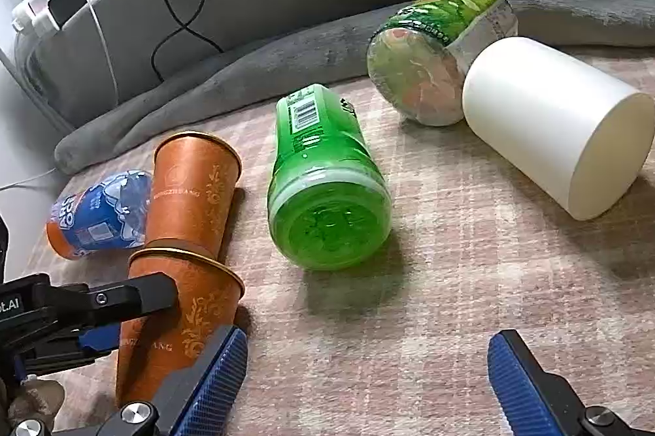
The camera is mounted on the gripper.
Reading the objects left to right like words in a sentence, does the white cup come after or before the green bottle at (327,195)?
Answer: after
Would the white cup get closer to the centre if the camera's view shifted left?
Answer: no
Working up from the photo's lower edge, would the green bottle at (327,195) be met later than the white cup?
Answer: no
